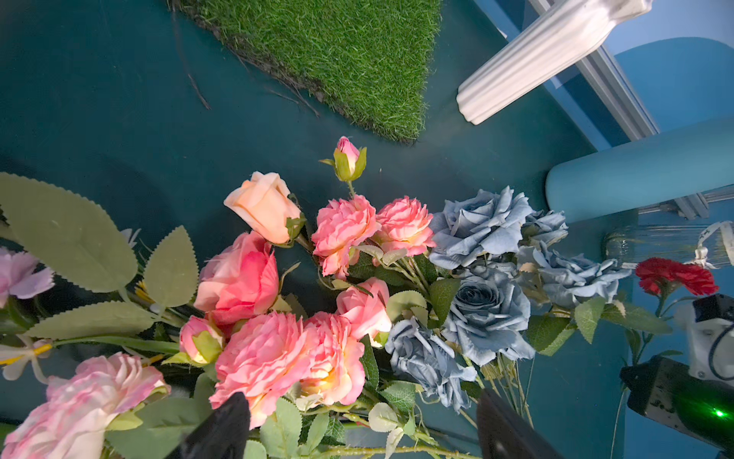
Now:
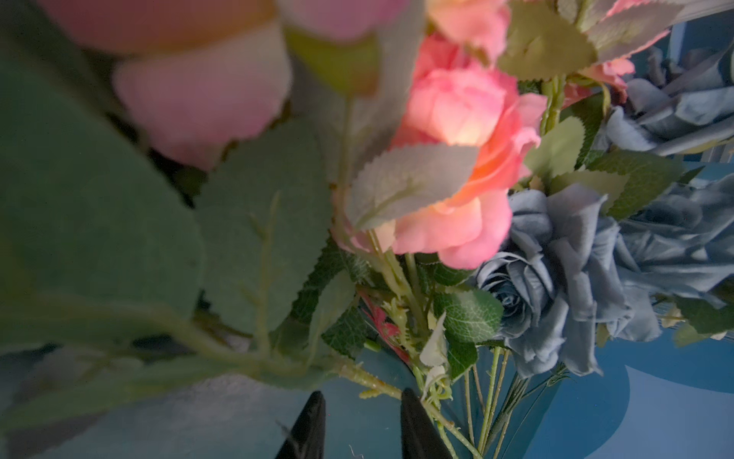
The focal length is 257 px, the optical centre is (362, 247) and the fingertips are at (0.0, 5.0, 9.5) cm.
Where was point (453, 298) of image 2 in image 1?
[383, 393]
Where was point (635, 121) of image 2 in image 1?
[445, 253]
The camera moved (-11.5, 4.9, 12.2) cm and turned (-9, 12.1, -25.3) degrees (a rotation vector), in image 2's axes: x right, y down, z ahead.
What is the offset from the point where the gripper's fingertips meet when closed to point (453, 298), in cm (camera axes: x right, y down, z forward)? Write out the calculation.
Match in image 1: (383, 393)
Lens distortion: small
With the camera's turn undone = (383, 393) rotated by (9, -12.1, 25.3) degrees = (277, 332)
Parallax in x = 277 - 453 = -176 px
Pixels from centre = 277 - 362 = -85 px
Depth = (focal length × move right - pixels from centre × move ahead) / parallax = (257 × (-11.5) - (-85) × 12.2) / (-176) = (-2955.5 - (-1037)) / (-176) = -1918.5 / (-176) = 10.9 cm
Right of the camera ≈ 3.9 cm
Down from the camera ≈ 2.0 cm
From the fingertips = (right, down, depth) - fingertips = (3.9, 2.0, 10.9) - (0.0, 5.0, 9.5) = (3.9, -3.0, 1.4) cm
Would closing now pinch that exact spot? no
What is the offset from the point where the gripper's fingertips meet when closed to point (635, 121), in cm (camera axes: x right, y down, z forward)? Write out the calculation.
Match in image 1: (445, 253)
Lens distortion: small
With the camera's turn undone = (445, 253) rotated by (9, -12.1, 25.3) degrees = (388, 236)
Parallax in x = 388 - 635 = -247 px
Pixels from centre = 388 - 362 = 26 px
Depth = (focal length × move right - pixels from centre × move ahead) / parallax = (257 × (-11.5) - 26 × 12.2) / (-247) = (-2955.5 - 317.2) / (-247) = -3272.7 / (-247) = 13.2 cm
Right of the camera ≈ 14.1 cm
Down from the camera ≈ -6.2 cm
From the fingertips = (right, down, depth) - fingertips = (14.1, -6.2, 13.2) - (0.0, 5.0, 9.5) = (14.1, -11.2, 3.7) cm
Would closing now pinch that exact spot? no
